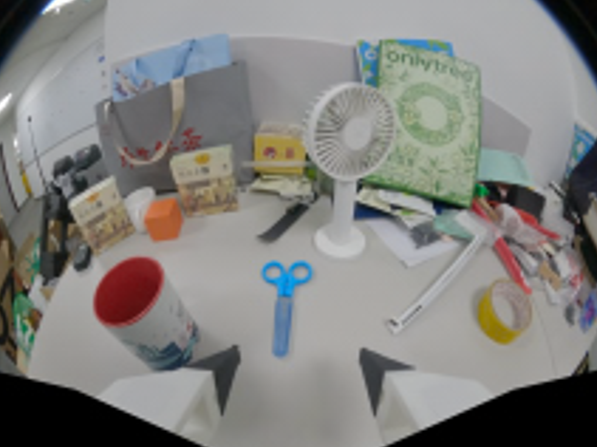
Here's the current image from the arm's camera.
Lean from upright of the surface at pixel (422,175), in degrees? approximately 24 degrees
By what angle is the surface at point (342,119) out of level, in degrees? approximately 89 degrees
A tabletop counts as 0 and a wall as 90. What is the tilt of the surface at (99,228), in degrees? approximately 88 degrees
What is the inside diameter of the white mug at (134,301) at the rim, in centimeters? approximately 7.7 cm
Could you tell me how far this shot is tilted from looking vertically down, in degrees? approximately 53 degrees
